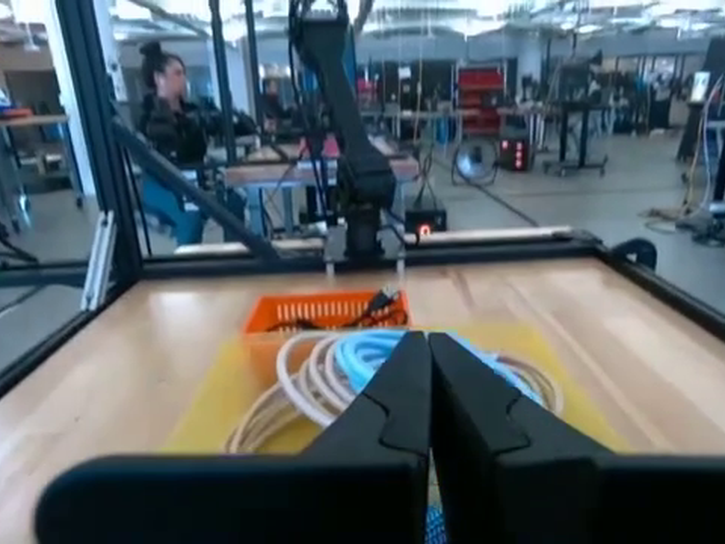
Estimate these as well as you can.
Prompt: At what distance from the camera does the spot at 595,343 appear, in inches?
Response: ~20 in

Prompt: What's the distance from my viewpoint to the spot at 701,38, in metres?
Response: ~4.65 m

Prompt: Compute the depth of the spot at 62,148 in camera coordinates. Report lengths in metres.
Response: ~4.89 m

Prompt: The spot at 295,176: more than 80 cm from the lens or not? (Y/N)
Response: Y

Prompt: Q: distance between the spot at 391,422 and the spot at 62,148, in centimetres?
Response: ~577 cm

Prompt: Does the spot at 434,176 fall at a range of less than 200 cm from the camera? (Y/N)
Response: N

